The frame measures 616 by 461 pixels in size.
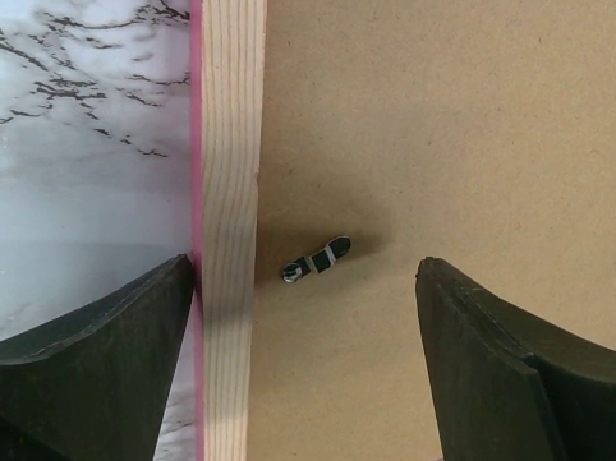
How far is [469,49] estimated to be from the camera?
0.15 m

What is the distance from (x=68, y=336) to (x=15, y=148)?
6.0 centimetres

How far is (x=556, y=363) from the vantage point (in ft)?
0.23

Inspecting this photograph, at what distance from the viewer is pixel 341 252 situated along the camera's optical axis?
0.552 ft

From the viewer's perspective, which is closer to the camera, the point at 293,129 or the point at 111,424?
the point at 111,424

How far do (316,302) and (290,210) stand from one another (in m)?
0.04

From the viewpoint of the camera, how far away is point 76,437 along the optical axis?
86 mm

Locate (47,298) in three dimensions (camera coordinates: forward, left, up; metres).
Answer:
(0.145, 0.074, -0.019)

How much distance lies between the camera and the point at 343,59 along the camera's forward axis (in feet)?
0.45

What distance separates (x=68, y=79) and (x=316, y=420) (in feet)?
0.51

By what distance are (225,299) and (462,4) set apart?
112 mm

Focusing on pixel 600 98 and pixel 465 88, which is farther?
pixel 600 98

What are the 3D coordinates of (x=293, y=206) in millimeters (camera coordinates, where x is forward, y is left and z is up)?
(155, 4, 8)

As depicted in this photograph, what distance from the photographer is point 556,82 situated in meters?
0.17

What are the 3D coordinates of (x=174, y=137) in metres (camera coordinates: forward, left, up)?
(0.135, 0.036, 0.025)

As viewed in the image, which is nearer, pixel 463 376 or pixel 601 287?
pixel 463 376

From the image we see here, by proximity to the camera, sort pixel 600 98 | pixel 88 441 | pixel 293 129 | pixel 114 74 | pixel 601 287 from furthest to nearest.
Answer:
pixel 601 287
pixel 600 98
pixel 293 129
pixel 114 74
pixel 88 441

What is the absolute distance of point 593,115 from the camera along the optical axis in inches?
7.13

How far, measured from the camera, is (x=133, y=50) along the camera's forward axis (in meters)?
0.12

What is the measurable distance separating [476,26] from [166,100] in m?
0.09

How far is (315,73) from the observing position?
0.450 ft

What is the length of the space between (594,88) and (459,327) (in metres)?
0.12

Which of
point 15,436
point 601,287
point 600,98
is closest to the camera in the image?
point 15,436
